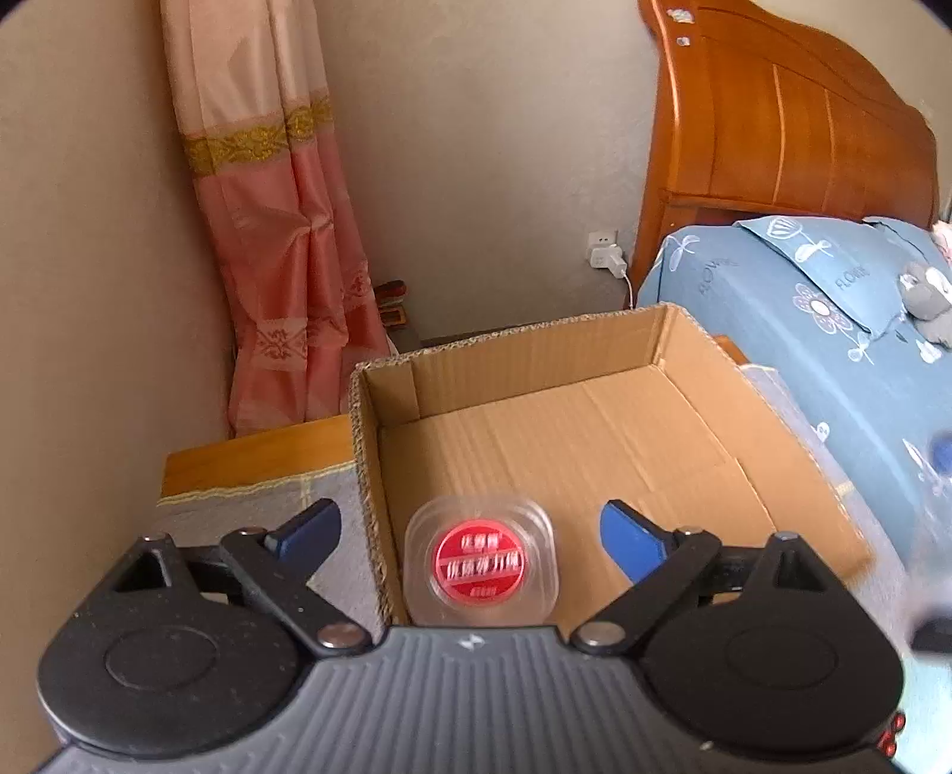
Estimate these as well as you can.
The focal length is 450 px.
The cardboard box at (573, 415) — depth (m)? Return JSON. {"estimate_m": 0.331}
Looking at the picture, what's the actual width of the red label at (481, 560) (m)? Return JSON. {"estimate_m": 0.044}
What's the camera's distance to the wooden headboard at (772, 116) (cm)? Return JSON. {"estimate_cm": 73.7}
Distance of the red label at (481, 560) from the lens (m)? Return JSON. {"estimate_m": 0.203}
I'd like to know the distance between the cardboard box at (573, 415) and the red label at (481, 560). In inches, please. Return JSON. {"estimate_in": 6.3}
